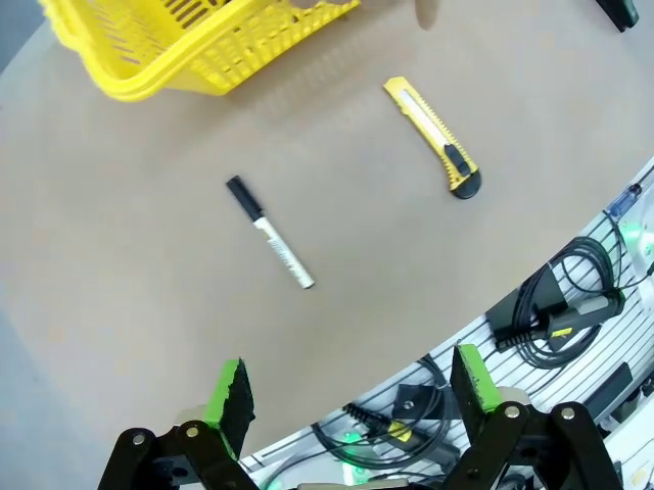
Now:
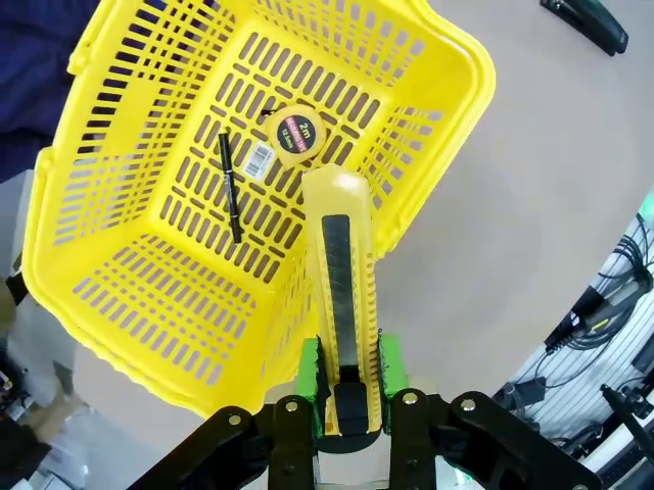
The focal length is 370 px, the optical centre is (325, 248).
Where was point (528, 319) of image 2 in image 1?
[504, 247]
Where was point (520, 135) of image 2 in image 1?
[529, 44]
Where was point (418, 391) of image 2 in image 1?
on the gripper
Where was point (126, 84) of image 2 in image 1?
out of view
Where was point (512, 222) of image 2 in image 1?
[507, 118]
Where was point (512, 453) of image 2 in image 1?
on the gripper
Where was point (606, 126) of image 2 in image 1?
[610, 81]
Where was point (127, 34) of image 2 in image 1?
out of view
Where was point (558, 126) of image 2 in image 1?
[566, 56]
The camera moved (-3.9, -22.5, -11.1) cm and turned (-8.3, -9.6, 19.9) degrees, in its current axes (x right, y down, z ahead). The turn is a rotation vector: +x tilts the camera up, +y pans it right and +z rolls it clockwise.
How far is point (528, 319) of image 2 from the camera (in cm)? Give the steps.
In image 1: (504, 247)
Lens distortion: too large to triangulate
Depth by eye: about 44.2 cm
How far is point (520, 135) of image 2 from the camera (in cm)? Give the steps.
In image 1: (529, 44)
Lens distortion: too large to triangulate
Depth by eye: about 36.9 cm
